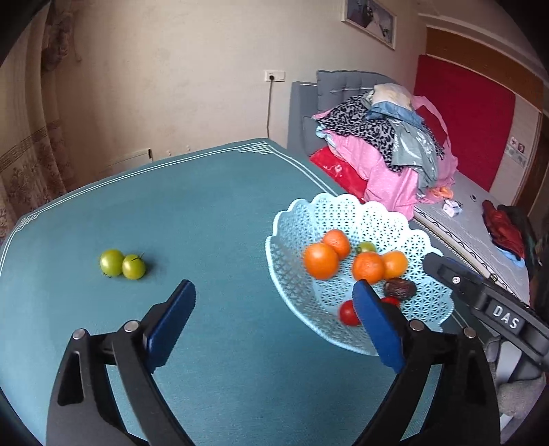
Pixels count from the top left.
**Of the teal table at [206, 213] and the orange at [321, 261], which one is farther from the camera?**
The teal table lies farther out.

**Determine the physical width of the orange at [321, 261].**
roughly 3.9 cm

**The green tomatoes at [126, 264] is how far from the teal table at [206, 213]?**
They're about 14.7 cm apart.

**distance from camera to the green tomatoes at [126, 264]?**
Close to 19.8 cm.

